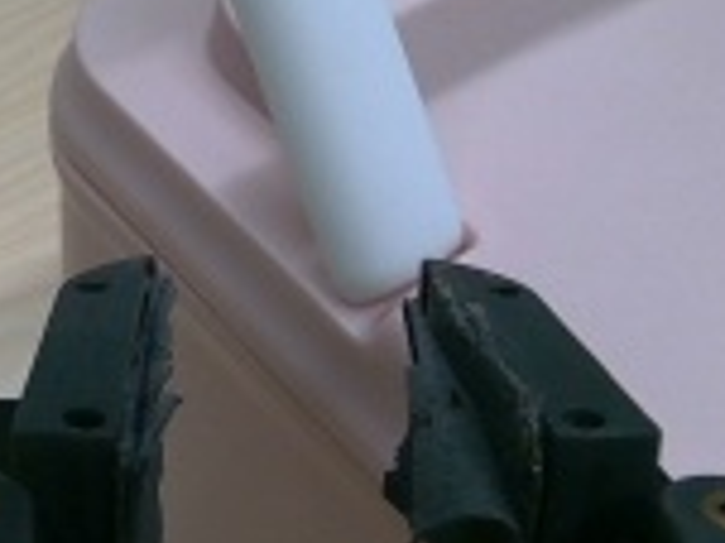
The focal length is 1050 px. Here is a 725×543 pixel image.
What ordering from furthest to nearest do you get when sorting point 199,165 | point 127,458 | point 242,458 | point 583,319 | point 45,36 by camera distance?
point 45,36 → point 242,458 → point 199,165 → point 583,319 → point 127,458

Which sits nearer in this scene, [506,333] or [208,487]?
[506,333]

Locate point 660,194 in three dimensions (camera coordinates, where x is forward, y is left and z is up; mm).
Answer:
(159, -42, 11)

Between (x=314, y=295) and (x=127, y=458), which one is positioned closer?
(x=127, y=458)

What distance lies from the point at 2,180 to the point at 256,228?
0.710 feet

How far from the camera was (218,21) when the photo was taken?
16.8 centimetres

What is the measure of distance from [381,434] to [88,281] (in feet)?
0.165

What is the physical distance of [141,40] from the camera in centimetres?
16.6

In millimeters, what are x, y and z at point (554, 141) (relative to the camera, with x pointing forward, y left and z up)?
(162, -28, 19)

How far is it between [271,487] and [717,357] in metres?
0.073

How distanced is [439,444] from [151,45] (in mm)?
101

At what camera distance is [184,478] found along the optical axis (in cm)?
19.7

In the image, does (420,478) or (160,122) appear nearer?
(420,478)

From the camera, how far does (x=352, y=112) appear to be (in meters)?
0.130

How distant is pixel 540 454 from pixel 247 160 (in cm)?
8.6

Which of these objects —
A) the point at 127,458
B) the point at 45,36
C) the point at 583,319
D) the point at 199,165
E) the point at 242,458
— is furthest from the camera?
the point at 45,36

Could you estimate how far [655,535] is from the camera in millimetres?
76

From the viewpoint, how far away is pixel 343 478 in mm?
154

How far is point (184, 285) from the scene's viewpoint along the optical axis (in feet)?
0.520

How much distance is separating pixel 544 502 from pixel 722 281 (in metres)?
0.082

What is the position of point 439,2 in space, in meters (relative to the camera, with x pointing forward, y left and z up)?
(0.180, -0.012, 0.045)

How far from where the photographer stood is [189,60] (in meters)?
0.165

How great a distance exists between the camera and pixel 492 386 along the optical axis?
0.088 metres
